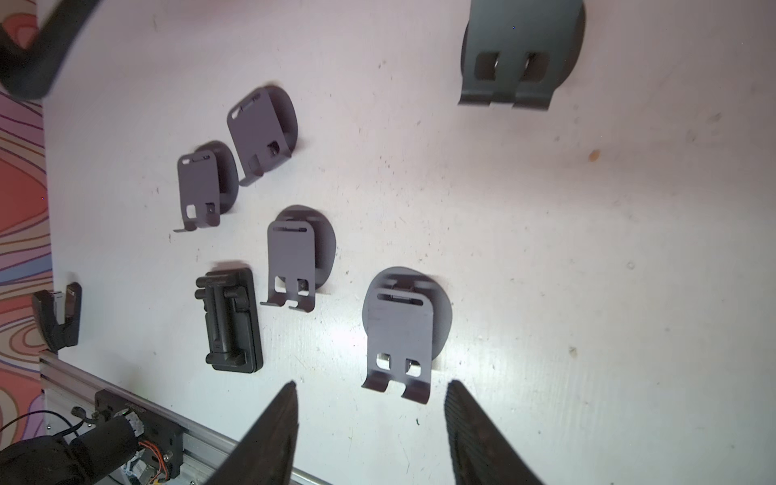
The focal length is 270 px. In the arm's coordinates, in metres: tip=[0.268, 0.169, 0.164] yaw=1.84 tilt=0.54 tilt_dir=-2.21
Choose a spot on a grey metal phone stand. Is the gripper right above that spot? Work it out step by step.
Grey metal phone stand: at (408, 308)
Going straight down, the gripper lands at: (438, 295)
Error right in the image: about -0.024 m
Error up in the image: about -0.010 m
Image right, in the arm's axes = (cos(yaw), sin(yaw)) = (cos(1.84), sin(1.84)) = (-0.266, 0.964)
Image up, in the arm's axes = (-sin(yaw), cos(yaw)) = (-0.964, -0.266)
Move = error right * image right + error up * image up = -0.024 * (-0.266, 0.964) + (-0.010) * (-0.964, -0.266) = (0.016, -0.020) m
Target = tip + move = (0.268, 0.169) + (0.016, -0.020) = (0.284, 0.149) m
Length of the move = sqrt(0.016^2 + (-0.020)^2) = 0.026 m
Lined up (within 0.02 m)? 0.026 >= 0.02, so no
